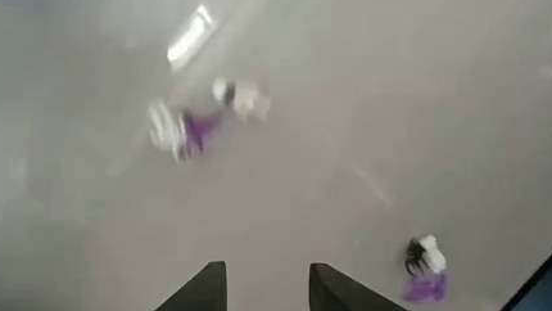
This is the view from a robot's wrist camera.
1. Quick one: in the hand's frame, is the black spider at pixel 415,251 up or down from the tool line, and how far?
9.2 cm down
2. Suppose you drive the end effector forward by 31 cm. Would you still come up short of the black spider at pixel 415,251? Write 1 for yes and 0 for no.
0
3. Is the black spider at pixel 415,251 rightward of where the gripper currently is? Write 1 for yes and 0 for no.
1
